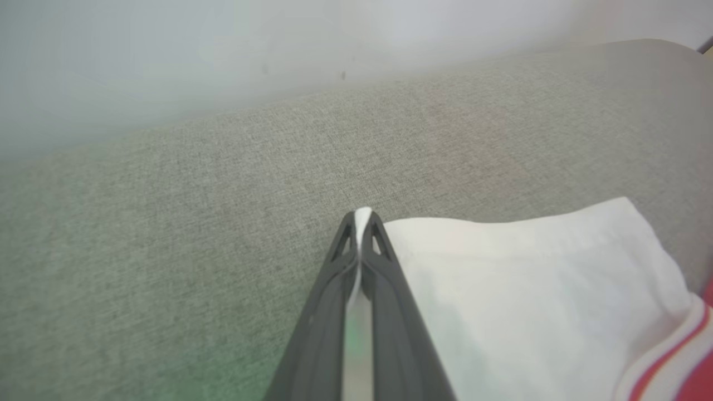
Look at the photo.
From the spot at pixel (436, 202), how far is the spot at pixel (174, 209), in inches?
4.8 inches

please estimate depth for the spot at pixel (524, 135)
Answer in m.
0.186 meters

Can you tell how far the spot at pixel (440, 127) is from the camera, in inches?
6.9 inches

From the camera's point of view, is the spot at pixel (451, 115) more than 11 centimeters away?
yes

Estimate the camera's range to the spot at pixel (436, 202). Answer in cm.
14.0 centimeters

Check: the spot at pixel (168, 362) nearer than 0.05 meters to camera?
no

